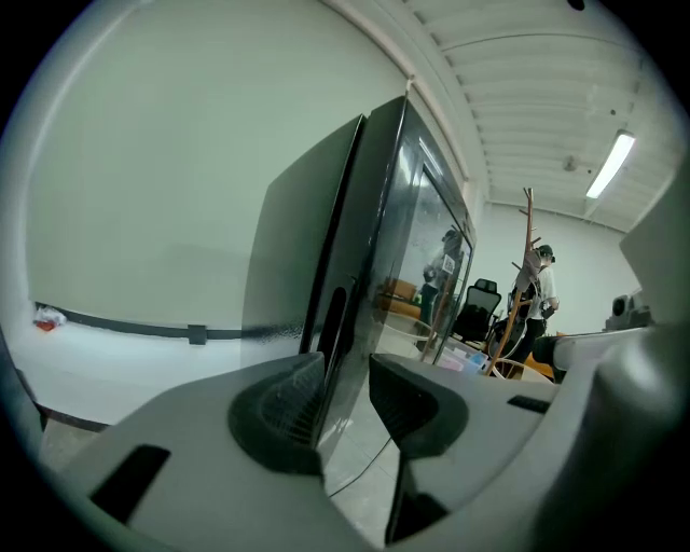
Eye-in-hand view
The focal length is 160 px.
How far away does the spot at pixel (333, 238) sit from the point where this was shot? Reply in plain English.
The range from the camera to the spot at pixel (333, 238) is 0.123 meters.

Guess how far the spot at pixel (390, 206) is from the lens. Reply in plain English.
The camera sees the spot at pixel (390, 206) at a depth of 0.106 meters.

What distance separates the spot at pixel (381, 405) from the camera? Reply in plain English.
Measured from the camera, the spot at pixel (381, 405) is 0.081 meters away.

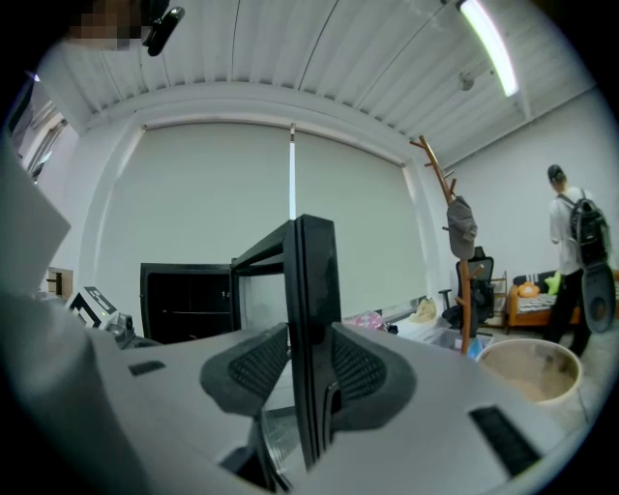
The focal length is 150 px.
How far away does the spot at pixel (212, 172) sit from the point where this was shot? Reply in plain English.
The range from the camera to the spot at pixel (212, 172) is 1.006 meters.

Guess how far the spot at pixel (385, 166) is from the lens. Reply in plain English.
The camera sees the spot at pixel (385, 166) at a depth of 1.768 meters.

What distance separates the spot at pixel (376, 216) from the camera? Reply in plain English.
Measured from the camera, the spot at pixel (376, 216) is 1.503 meters away.

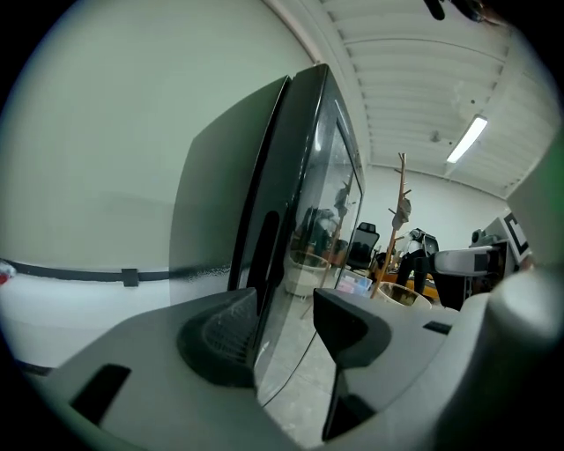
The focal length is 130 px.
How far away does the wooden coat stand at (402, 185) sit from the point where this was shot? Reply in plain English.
The range from the camera to the wooden coat stand at (402, 185) is 0.905 meters.

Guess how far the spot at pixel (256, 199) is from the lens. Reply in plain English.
The camera sees the spot at pixel (256, 199) at a depth of 0.100 meters.

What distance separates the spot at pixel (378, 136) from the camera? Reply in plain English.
Measured from the camera, the spot at pixel (378, 136) is 2.105 meters away.

